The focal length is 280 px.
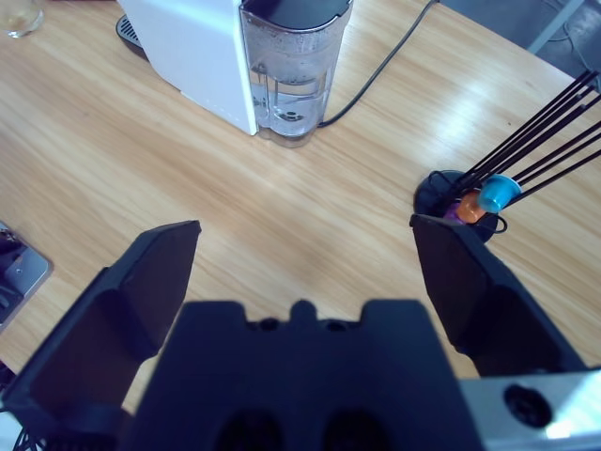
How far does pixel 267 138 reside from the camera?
383 mm

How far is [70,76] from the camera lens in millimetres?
389

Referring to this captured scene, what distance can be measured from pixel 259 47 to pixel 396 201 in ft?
0.777

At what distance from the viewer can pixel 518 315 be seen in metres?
0.071

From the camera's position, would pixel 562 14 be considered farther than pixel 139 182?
Yes

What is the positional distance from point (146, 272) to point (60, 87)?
0.476 metres

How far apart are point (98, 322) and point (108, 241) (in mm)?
314

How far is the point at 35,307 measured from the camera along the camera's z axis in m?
0.300

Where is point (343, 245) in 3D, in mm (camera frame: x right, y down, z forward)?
(45, 10, 349)

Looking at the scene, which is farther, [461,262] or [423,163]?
[423,163]

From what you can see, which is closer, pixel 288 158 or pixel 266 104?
pixel 266 104

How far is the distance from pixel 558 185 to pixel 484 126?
0.135 metres

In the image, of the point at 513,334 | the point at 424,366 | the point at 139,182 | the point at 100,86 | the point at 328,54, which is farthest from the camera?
the point at 100,86

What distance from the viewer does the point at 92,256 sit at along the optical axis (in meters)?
0.321

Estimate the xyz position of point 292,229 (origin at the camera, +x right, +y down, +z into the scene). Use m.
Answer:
(-0.019, -0.011, 0.350)

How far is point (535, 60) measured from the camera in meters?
0.464

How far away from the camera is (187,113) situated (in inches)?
15.18

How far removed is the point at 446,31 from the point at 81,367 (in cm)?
62.5

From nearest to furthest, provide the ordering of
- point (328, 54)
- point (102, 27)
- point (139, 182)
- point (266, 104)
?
point (328, 54) < point (266, 104) < point (139, 182) < point (102, 27)

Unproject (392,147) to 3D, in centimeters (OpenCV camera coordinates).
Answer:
(12.0, -12.9, 39.5)

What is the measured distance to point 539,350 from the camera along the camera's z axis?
65mm

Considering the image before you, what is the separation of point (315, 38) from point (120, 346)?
257mm

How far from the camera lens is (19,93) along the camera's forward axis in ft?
1.233
